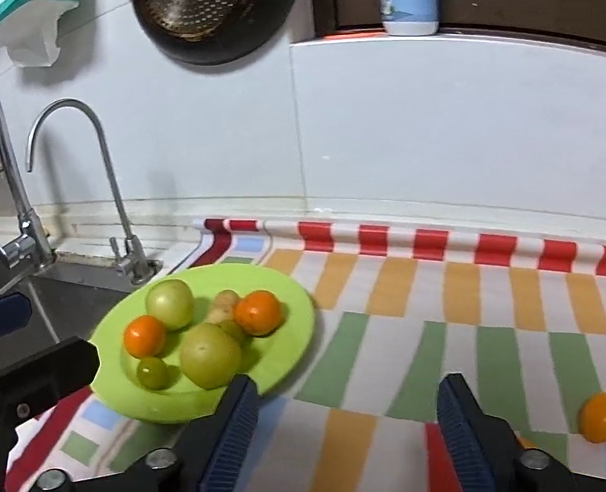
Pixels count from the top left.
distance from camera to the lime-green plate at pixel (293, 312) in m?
~0.360 m
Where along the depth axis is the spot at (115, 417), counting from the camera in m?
~0.280 m
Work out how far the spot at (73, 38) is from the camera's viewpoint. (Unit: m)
~0.488 m
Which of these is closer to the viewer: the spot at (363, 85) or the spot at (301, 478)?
the spot at (301, 478)
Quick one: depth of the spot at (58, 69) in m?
~0.526 m
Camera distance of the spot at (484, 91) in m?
~0.356 m
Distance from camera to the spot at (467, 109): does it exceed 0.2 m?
yep
